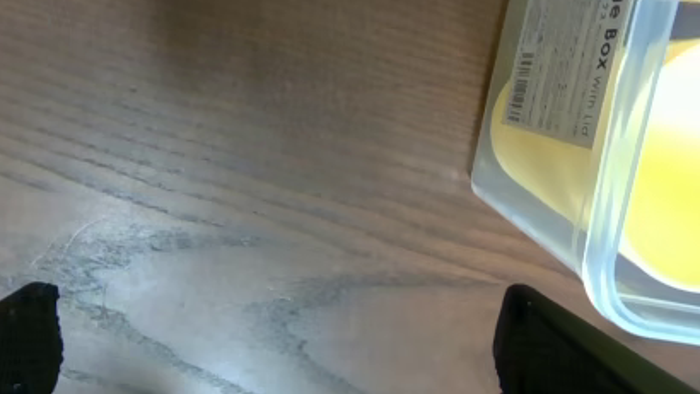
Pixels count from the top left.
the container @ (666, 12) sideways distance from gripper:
9.9 cm right
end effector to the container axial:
6.8 cm
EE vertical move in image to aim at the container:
up
